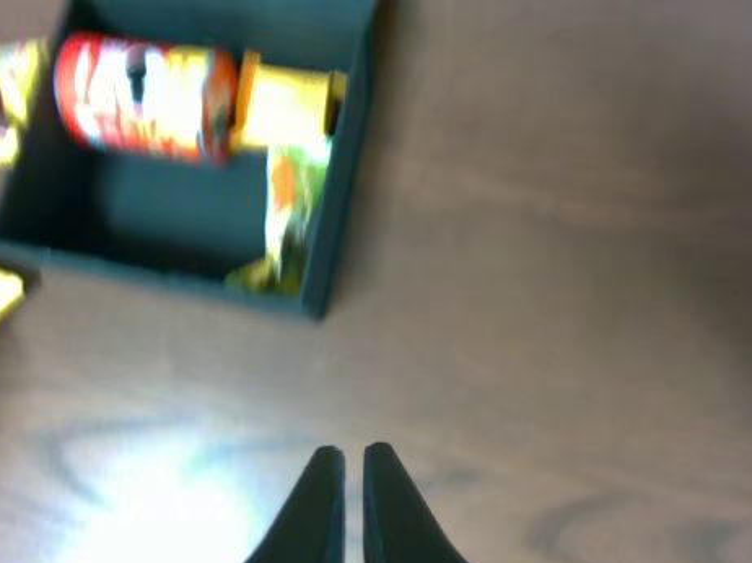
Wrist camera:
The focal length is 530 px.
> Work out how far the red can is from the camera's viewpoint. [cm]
32.8 cm.
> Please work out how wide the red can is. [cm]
6.9 cm.
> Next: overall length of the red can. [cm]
11.1 cm.
